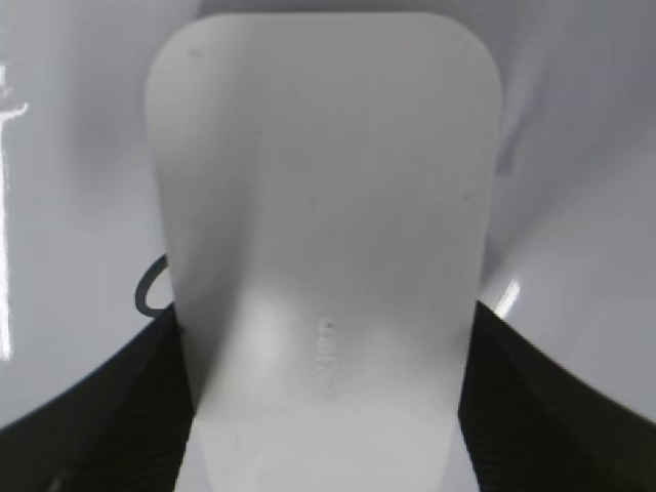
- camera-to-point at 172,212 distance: 9.6 cm
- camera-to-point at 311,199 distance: 9.5 cm
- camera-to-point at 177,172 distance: 9.3 cm
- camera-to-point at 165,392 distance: 9.3 cm
